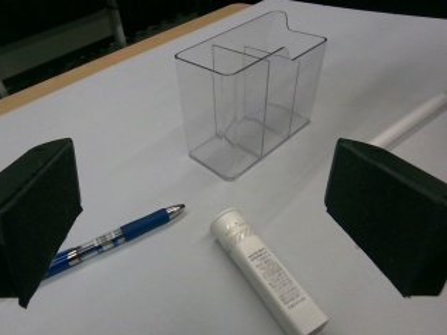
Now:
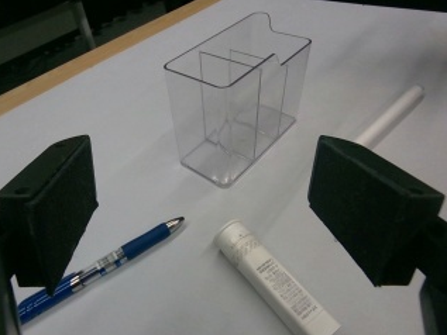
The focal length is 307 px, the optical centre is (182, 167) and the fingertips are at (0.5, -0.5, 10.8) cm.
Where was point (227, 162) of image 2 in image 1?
[235, 157]
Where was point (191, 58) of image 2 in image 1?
[203, 49]
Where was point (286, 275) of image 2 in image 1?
[278, 264]
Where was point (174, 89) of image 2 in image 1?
[184, 79]
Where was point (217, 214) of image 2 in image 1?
[219, 205]
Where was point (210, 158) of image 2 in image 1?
[218, 152]
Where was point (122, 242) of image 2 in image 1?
[121, 223]
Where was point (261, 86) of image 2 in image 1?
[270, 80]
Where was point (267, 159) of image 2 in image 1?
[275, 157]
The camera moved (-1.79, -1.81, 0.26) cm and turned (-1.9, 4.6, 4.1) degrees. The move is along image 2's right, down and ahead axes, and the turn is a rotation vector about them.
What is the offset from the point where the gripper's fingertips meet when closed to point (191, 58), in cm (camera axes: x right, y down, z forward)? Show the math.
Match in image 1: (203, 49)
Lens distortion: small
Corrected for the turn = (203, 49) rotated by (1.9, -4.6, -4.1) degrees = (169, 37)
Parallax in x = 169 − 191 = -22 px
Pixels from centre = 169 − 182 = -13 px
Depth = (focal length × move right − pixels from centre × move ahead) / parallax = (307 × (-1.79) − (-13) × 0.26) / (-22) = (-549.53 − (-3.38)) / (-22) = -546.15 / (-22) = 24.8 cm
Right of the camera = (x − centre x) × depth / focal length = (191 − 182) × 24.8 / 307 = 0.7 cm
Down from the camera = (y − centre y) × depth / focal length = (58 − 167) × 24.8 / 307 = -8.8 cm
From the fingertips = (right, down, depth) − fingertips = (0.7, -8.8, 24.8) − (0.5, -0.5, 10.8) = (0.2, -8.3, 14.0) cm
Between the fingers? no
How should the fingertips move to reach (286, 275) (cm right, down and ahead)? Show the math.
Match in image 1: (278, 264)
Lens distortion: small
Corrected for the turn = (278, 264) rotated by (1.9, -4.6, -4.1) degrees = (257, 245)
Parallax in y = 245 − 275 = -30 px
Pixels from centre = 245 − 167 = 78 px
Depth = (focal length × move down − pixels from centre × move ahead) / parallax = (307 × (-1.81) − 78 × 0.26) / (-30) = (-555.67 − 20.28) / (-30) = -575.95 / (-30) = 19.2 cm
Right of the camera = (x − centre x) × depth / focal length = (286 − 182) × 19.2 / 307 = 6.5 cm
Down from the camera = (y − centre y) × depth / focal length = (275 − 167) × 19.2 / 307 = 6.8 cm
From the fingertips = (right, down, depth) − fingertips = (6.5, 6.8, 19.2) − (0.5, -0.5, 10.8) = (6.0, 7.3, 8.4) cm
Between the fingers? no
